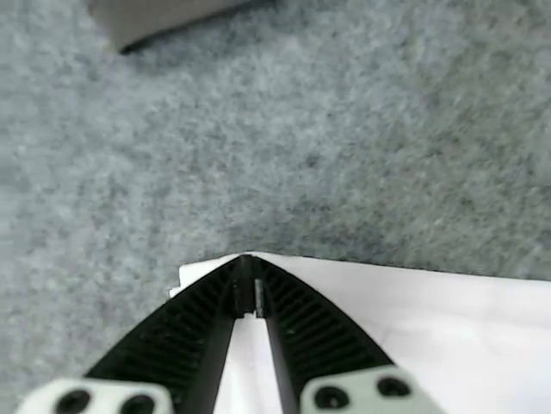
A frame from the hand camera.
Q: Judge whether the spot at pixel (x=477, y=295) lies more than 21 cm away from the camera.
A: No
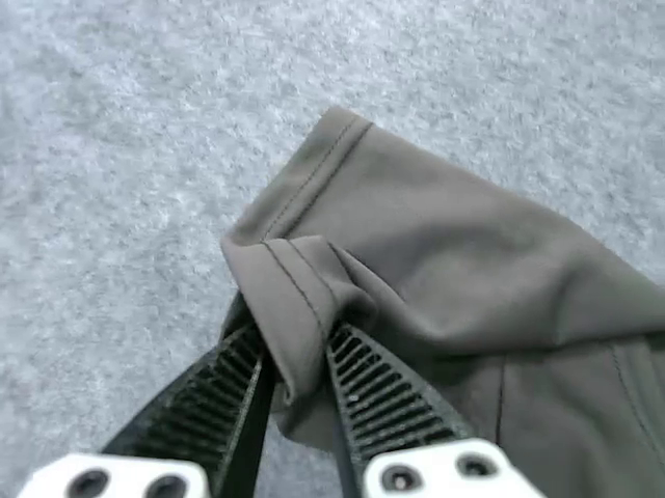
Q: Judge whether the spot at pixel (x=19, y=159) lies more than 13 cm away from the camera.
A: Yes
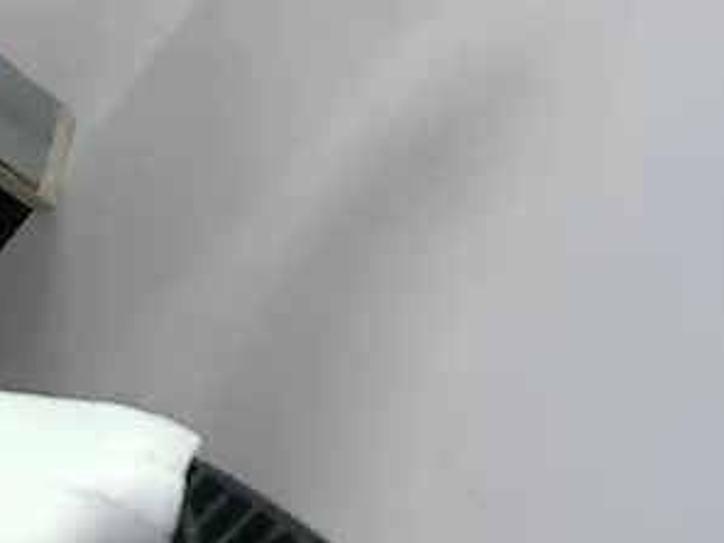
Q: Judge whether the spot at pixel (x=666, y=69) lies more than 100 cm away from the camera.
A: No
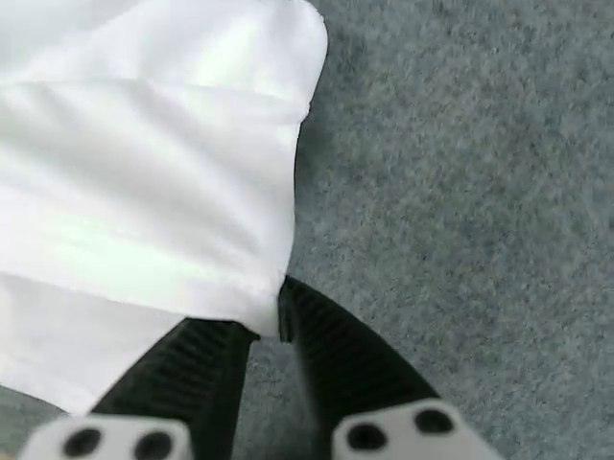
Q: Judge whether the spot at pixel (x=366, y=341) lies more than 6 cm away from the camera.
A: Yes
